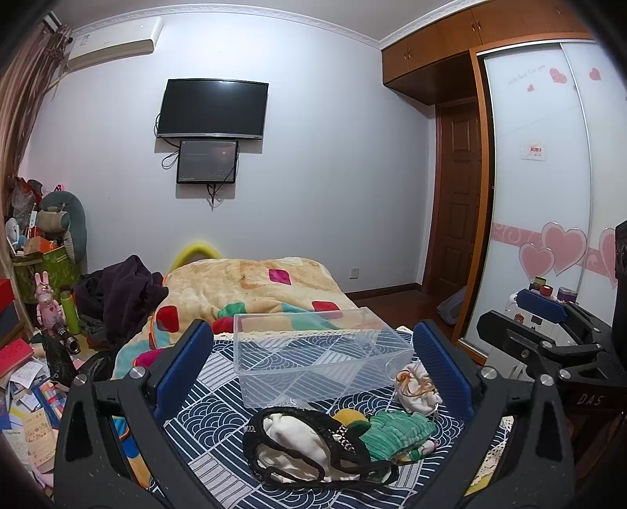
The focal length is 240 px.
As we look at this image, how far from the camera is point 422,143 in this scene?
2.112m

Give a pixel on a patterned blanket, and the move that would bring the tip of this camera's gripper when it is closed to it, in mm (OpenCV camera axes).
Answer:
(251, 290), offset (-216, 92, 674)

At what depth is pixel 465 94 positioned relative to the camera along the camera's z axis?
1.547m

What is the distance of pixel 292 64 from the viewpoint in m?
1.451

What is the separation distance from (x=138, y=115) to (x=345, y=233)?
186.7 centimetres

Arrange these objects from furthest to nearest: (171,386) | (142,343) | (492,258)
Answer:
1. (492,258)
2. (142,343)
3. (171,386)

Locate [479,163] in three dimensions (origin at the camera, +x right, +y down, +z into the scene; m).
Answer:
(1.448, -0.789, 1.646)

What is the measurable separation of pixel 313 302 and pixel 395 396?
0.512 meters

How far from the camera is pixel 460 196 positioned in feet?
6.198

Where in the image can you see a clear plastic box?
(319,354)

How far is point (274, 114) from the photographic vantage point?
151.6cm

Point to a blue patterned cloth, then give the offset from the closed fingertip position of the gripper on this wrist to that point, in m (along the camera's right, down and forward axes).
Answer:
(212, 431), offset (-0.126, 0.185, 0.087)

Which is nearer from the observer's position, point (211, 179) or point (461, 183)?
point (211, 179)

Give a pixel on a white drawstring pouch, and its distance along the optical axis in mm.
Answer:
(417, 390), 267 mm

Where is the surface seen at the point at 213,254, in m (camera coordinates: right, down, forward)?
(-0.692, 0.009, 1.563)

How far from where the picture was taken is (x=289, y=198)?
5.647 feet

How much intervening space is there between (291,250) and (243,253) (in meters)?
0.367

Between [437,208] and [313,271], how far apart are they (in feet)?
5.755

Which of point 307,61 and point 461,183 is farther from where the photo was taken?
point 461,183

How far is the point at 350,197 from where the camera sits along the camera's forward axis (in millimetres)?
1917

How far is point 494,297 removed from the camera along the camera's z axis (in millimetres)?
1108
